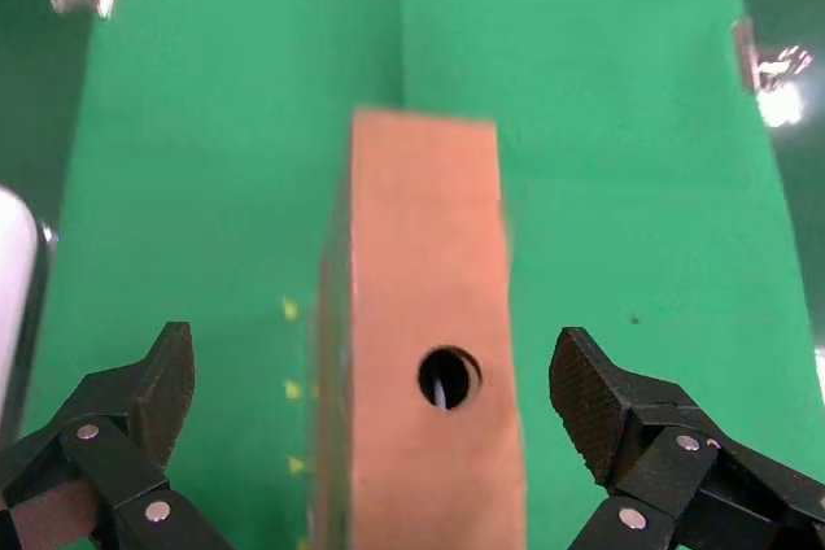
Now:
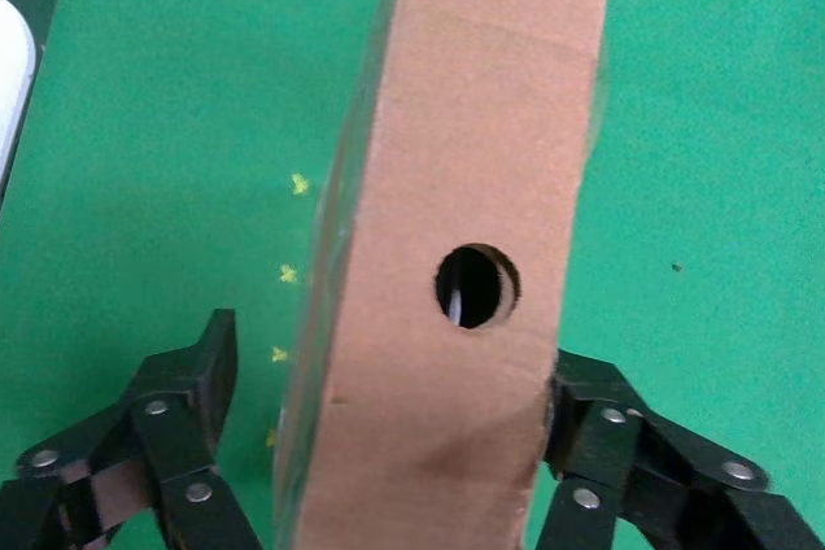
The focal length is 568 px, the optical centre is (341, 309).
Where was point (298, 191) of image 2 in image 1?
[289, 313]
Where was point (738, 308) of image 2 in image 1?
[698, 346]
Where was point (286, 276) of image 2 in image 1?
[291, 390]
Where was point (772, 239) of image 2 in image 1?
[711, 282]
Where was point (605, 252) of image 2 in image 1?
[569, 318]
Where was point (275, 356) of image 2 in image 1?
[293, 466]
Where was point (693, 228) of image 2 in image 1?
[640, 285]
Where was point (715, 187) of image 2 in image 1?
[650, 247]
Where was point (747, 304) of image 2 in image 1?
[705, 341]
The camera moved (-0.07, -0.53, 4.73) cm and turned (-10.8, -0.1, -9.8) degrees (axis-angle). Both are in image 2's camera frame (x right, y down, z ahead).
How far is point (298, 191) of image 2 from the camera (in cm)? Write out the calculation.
Same point in image 1: (289, 313)
Lens distortion: small
Corrected for the turn = (289, 313) rotated by (10.8, 0.1, 9.8) degrees = (298, 196)
Disparity in y = 196 - 191 = 5 px, too small to triangulate
Estimated depth ≈ 39.2 cm
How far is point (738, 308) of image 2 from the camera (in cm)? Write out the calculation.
Same point in image 1: (698, 346)
Lens distortion: small
Corrected for the turn = (698, 346) rotated by (10.8, 0.1, 9.8) degrees = (695, 299)
Disparity in x = 695 - 738 = -43 px
Pixels from centre = 695 - 341 = 354 px
Depth = (focal length * move right - pixels from centre * move ahead) / disparity = (568 * (-0.07) - 354 * 4.73) / (-43) = (-39.76 - 1674.42) / (-43) = -1714.18 / (-43) = 39.9 cm
